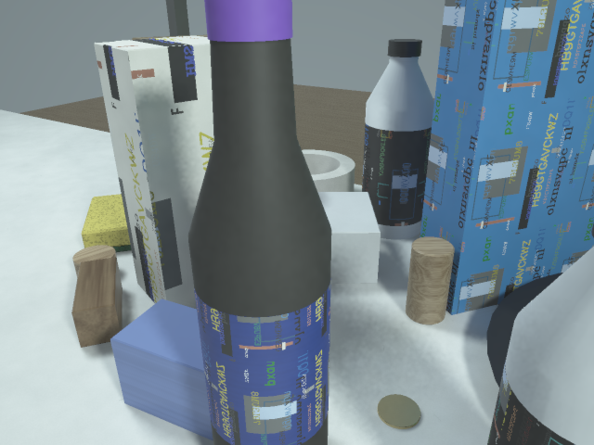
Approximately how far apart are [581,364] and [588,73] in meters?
0.254

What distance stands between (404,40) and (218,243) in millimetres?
338

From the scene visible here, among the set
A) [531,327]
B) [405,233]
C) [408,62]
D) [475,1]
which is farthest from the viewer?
[405,233]

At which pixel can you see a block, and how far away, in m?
(97, 301), 0.345 m

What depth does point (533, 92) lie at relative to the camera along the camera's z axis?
0.315 metres

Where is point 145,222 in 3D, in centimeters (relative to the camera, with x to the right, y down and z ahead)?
(-11.1, 0.0, 35.6)

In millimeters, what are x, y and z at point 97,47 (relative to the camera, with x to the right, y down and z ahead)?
(-137, -120, 334)

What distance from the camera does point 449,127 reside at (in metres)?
0.342

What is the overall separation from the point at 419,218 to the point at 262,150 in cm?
34.9

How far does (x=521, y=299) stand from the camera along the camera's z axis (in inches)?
14.36

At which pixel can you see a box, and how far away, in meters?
(160, 150), 0.323 meters

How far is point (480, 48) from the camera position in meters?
0.301

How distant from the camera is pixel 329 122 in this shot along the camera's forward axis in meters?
4.020

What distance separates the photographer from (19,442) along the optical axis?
27.5 centimetres

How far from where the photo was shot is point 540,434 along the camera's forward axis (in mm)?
156

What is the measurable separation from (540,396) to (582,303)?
3.2 centimetres

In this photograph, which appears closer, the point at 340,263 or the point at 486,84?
the point at 486,84

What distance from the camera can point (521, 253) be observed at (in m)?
0.373

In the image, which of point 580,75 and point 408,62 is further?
point 408,62
